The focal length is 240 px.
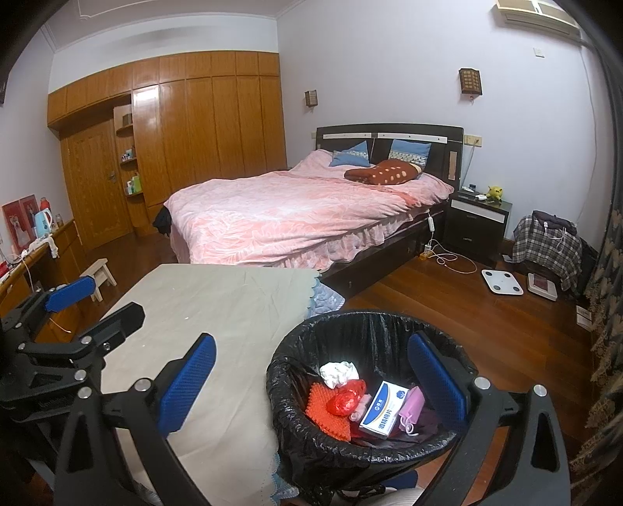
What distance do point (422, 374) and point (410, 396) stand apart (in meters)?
0.345

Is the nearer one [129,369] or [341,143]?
[129,369]

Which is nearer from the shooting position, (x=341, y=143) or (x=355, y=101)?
(x=355, y=101)

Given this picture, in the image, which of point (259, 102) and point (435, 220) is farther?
point (259, 102)

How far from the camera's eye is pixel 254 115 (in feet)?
10.262

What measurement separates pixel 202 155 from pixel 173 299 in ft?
10.154

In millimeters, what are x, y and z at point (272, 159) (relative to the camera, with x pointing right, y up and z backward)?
(-651, 1752, -3653)

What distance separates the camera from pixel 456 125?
5.167 feet

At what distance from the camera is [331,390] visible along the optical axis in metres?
0.445

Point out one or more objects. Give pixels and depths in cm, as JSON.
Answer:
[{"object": "white-and-blue box", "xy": [384, 413], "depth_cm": 34.6}, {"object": "cloth-covered table", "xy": [218, 311], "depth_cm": 51.9}, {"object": "black-lined trash bin", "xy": [374, 331], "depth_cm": 48.1}, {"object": "red wrapper", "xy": [345, 399], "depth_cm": 39.0}, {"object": "orange mat", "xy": [323, 409], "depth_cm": 39.1}]

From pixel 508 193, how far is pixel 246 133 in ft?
11.465

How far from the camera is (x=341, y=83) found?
2.329m

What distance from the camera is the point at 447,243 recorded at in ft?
5.769

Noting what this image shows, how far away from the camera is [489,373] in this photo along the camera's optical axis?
0.758 meters

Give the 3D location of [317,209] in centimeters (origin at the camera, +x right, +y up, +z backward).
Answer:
(3.0, 26.3, -111.9)

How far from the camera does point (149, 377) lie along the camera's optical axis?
1.127ft

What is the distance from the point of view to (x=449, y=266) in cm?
155.7

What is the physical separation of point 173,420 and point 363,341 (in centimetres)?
45.7
